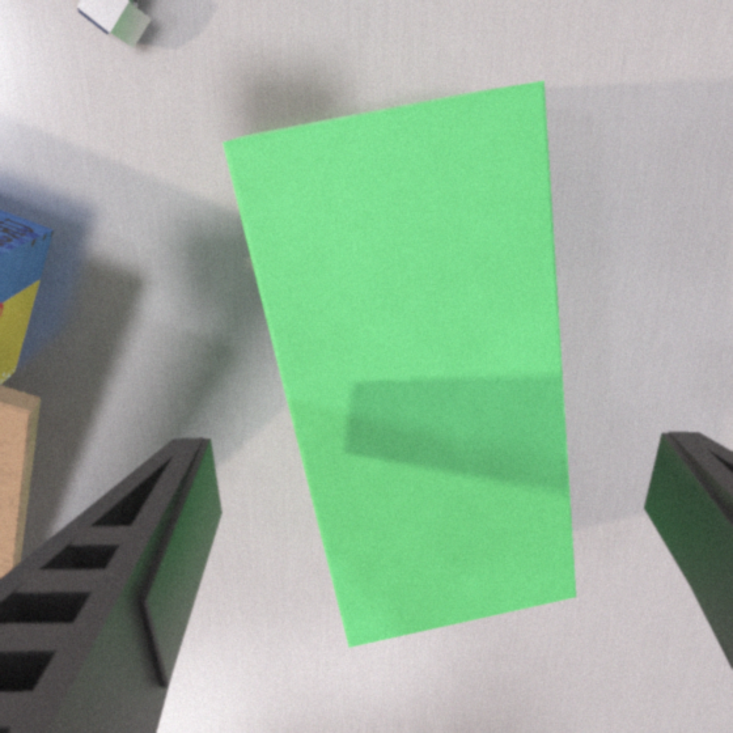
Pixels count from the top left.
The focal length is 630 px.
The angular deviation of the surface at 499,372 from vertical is 90°.
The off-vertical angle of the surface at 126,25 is 30°.
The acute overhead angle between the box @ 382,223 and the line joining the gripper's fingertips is 81°.
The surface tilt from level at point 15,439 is 24°.
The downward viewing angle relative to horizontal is 68°.
